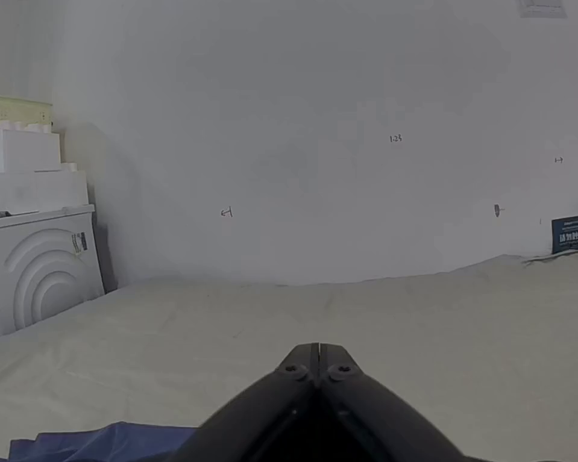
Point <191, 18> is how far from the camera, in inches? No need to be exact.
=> 47 in
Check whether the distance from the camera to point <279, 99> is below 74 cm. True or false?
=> false
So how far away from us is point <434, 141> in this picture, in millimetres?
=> 1063 mm
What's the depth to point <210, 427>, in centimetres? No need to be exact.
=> 7 cm
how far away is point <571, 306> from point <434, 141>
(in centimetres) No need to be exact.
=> 70 cm
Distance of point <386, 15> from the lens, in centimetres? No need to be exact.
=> 103 cm
